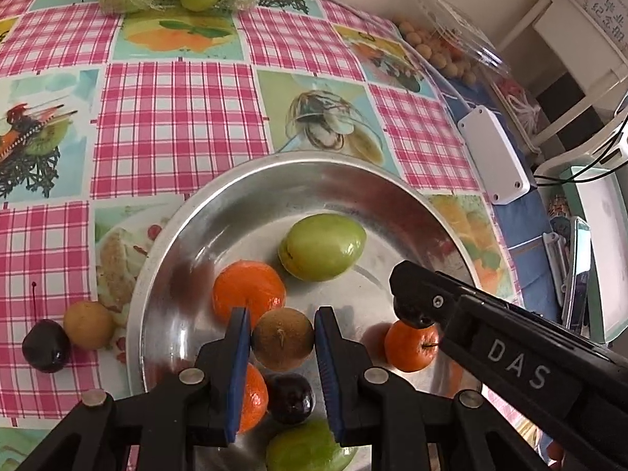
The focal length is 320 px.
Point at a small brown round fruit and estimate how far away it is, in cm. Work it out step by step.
Position in the image: (282, 338)
Opposite edges: (282, 306), (282, 371)
Size in the image = 371 - 306 = 65 px
Actual size: about 2.5 cm
Depth = focal length * actual size / size in the image = 320 * 2.5 / 65 = 12.3 cm
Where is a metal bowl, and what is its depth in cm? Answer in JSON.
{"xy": [197, 220], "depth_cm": 15.8}
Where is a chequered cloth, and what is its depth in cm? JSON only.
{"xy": [177, 112], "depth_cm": 21.0}
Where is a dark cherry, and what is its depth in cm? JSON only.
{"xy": [290, 399], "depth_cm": 14.3}
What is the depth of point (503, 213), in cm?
31.3
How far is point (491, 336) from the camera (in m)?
0.065
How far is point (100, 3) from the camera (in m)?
0.212
